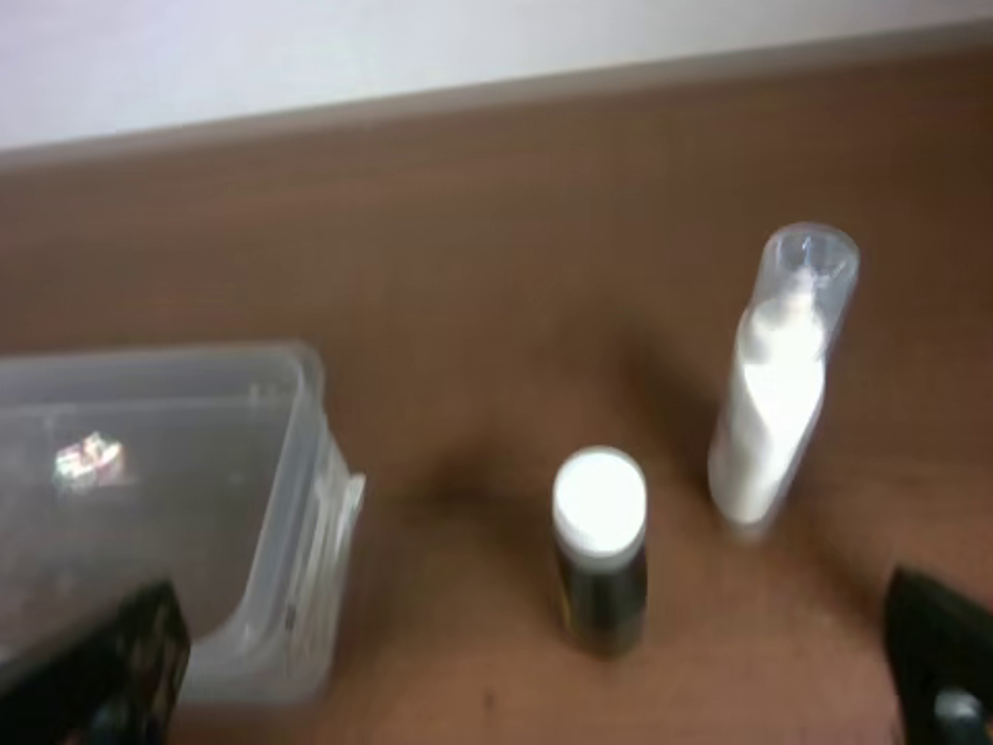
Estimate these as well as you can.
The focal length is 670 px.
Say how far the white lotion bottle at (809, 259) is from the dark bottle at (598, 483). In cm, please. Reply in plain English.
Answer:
The actual distance between the white lotion bottle at (809, 259) and the dark bottle at (598, 483) is close to 10.3 cm.
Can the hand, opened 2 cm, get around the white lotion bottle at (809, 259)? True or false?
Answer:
False
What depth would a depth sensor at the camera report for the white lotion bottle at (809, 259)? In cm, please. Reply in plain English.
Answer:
The distance from the camera to the white lotion bottle at (809, 259) is 22.4 cm.
